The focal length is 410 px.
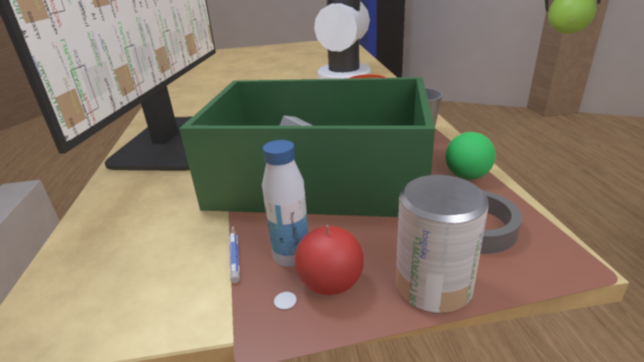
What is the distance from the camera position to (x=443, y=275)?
34.8 centimetres

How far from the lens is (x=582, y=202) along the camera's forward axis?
1.92 m

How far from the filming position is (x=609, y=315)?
1.35 meters

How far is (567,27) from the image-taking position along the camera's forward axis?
78.8 centimetres

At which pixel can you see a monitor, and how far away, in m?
[111, 69], 0.563 m

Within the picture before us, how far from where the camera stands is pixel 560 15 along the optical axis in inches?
30.75

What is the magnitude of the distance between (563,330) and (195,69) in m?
1.43

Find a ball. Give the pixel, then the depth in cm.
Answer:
(470, 155), 54.0 cm

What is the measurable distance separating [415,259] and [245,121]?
42.8cm

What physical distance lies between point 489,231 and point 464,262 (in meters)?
0.11

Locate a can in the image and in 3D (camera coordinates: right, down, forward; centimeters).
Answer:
(439,242), at (9.6, 5.0, 33.2)

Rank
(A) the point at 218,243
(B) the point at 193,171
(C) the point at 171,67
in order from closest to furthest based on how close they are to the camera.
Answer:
(A) the point at 218,243
(B) the point at 193,171
(C) the point at 171,67

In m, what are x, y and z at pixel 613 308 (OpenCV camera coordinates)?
(0.984, 0.431, 1.372)

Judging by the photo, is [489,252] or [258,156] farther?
[258,156]

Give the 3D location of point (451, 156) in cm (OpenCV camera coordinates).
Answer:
(17.7, -3.4, 55.9)

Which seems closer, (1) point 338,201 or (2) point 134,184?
(1) point 338,201

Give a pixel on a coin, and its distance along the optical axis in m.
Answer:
[285,301], 0.398 m

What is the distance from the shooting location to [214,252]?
0.47 m

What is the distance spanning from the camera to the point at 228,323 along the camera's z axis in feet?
1.25

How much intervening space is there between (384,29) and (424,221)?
269.4cm

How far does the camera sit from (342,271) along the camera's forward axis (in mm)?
371
